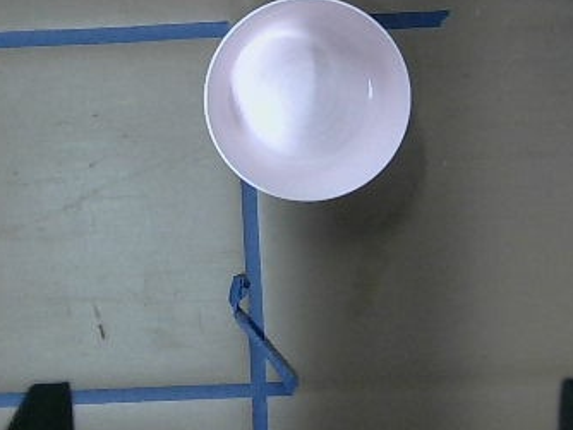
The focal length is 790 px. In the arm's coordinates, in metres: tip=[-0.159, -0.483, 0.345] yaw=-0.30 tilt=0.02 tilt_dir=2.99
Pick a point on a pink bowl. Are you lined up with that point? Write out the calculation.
Pink bowl: at (306, 100)
Where the gripper would land: (289, 136)
Offset right in the image ≈ 0.011 m
Offset up in the image ≈ 0.022 m
Image right, in the arm's axes = (cos(yaw), sin(yaw)) = (cos(-0.30), sin(-0.30)) = (0.955, -0.296)
Image up, in the arm's axes = (-sin(yaw), cos(yaw)) = (0.296, 0.955)
Move = offset right × image right + offset up × image up = 0.011 × (0.955, -0.296) + 0.022 × (0.296, 0.955) = (0.017, 0.018) m
New position = tip + move = (-0.159, -0.483) + (0.017, 0.018) = (-0.142, -0.465) m
Distance to move = √(0.017² + 0.018²) = 0.025 m
Lined up (within 0.02 m)? 0.025 ≥ 0.02, so no
